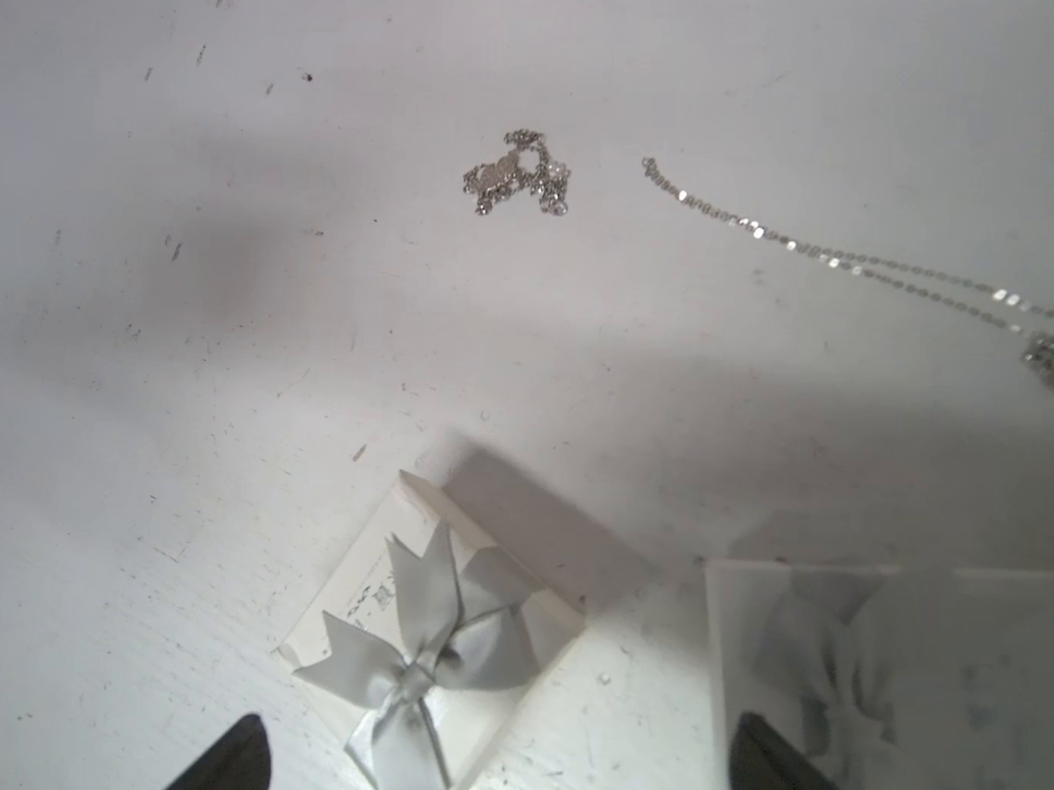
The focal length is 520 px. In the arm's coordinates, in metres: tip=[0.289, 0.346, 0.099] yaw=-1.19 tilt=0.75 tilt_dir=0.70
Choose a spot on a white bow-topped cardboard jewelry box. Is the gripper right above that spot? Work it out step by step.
White bow-topped cardboard jewelry box: pixel (470, 715)
Going straight down, the gripper lands at: (577, 668)
Offset right in the image ≈ -0.026 m
Offset up in the image ≈ -0.008 m
Image right, in the arm's axes = (cos(yaw), sin(yaw)) = (cos(-1.19), sin(-1.19)) = (0.372, -0.928)
Image up, in the arm's axes = (-sin(yaw), cos(yaw)) = (0.928, 0.372)
Move = offset right × image right + offset up × image up = -0.026 × (0.372, -0.928) + (-0.008) × (0.928, 0.372) = (-0.017, 0.021) m
New position = tip + move = (0.289, 0.346) + (-0.017, 0.021) = (0.272, 0.367) m
Distance to move = √((-0.017)² + 0.021²) = 0.027 m
Lined up (within 0.02 m)? 0.027 ≥ 0.02, so no
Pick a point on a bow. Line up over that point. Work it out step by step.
Bow: pixel (466, 642)
Going straight down, the gripper lands at: (577, 668)
Offset right in the image ≈ -0.027 m
Offset up in the image ≈ 0.011 m
Image right, in the arm's axes = (cos(yaw), sin(yaw)) = (cos(-1.19), sin(-1.19)) = (0.372, -0.928)
Image up, in the arm's axes = (-sin(yaw), cos(yaw)) = (0.928, 0.372)
Move = offset right × image right + offset up × image up = -0.027 × (0.372, -0.928) + 0.011 × (0.928, 0.372) = (0.000, 0.029) m
New position = tip + move = (0.289, 0.346) + (0.000, 0.029) = (0.289, 0.375) m
Distance to move = √(0.000² + 0.029²) = 0.029 m
Lined up to begin with (within 0.02 m)? 0.029 ≥ 0.02, so no
